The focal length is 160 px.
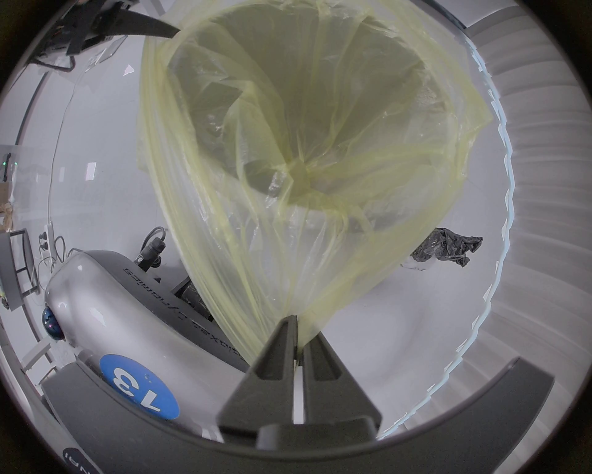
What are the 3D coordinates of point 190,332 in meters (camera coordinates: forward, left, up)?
(0.129, 0.107, -0.095)

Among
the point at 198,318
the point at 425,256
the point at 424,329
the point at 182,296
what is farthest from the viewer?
the point at 424,329

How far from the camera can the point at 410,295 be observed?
15.74 inches

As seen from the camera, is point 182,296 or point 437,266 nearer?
point 182,296

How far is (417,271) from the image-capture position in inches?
15.26

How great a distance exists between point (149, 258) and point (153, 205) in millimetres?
158

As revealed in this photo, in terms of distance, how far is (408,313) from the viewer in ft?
1.355

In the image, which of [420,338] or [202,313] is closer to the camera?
[202,313]

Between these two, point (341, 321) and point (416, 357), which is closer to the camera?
point (341, 321)

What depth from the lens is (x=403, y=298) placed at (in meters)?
0.397

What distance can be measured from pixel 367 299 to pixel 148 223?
563mm

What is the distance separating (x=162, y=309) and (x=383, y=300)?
467 millimetres

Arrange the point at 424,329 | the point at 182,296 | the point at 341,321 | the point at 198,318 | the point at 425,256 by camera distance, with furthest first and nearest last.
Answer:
the point at 424,329 → the point at 341,321 → the point at 425,256 → the point at 182,296 → the point at 198,318

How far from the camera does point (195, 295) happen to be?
0.203 meters

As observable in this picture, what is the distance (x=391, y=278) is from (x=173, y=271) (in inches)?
21.15

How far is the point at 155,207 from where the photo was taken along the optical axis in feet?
0.922

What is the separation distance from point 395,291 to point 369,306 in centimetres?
8.8

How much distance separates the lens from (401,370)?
1.582ft

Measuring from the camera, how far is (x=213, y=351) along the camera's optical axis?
0.131m

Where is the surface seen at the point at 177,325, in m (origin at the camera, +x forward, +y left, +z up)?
(0.123, 0.116, -0.086)

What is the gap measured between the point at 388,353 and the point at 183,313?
62.5 cm

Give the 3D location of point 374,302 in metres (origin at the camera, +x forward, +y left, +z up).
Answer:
(0.384, -0.209, -0.172)

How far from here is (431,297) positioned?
16.44 inches
